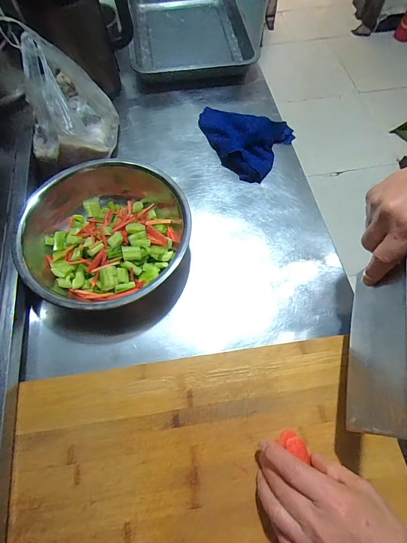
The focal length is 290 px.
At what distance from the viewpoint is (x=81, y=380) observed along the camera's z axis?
39.7 cm

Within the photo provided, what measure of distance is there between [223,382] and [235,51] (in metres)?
0.88

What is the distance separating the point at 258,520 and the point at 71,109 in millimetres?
684

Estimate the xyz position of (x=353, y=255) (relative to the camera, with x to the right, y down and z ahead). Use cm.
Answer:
(96.4, -10.2, 185.7)

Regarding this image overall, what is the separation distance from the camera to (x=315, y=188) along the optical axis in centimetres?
167.9

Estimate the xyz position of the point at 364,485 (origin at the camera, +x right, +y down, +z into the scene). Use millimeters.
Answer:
(164, 217, 294)

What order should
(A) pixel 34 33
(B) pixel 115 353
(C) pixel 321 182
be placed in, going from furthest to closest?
(C) pixel 321 182 > (A) pixel 34 33 > (B) pixel 115 353

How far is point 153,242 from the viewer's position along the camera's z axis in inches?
18.52

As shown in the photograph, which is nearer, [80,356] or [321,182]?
[80,356]

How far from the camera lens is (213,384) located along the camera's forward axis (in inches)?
15.34

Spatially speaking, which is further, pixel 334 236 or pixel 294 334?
pixel 334 236

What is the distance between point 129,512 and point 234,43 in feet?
3.38

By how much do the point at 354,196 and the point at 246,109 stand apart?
4.406 feet

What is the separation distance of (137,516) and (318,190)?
5.651ft

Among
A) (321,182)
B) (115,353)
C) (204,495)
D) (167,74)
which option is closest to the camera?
(204,495)

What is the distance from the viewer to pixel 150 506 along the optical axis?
0.34 meters

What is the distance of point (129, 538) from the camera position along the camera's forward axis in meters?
0.33

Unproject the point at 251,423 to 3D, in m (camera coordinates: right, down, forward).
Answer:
(0.062, 0.194, 0.370)

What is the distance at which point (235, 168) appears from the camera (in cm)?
56.7

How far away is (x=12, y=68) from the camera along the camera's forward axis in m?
0.56

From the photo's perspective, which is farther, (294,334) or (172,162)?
(172,162)

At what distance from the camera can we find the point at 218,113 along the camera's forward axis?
642 mm

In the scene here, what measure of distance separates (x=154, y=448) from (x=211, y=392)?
0.10 m
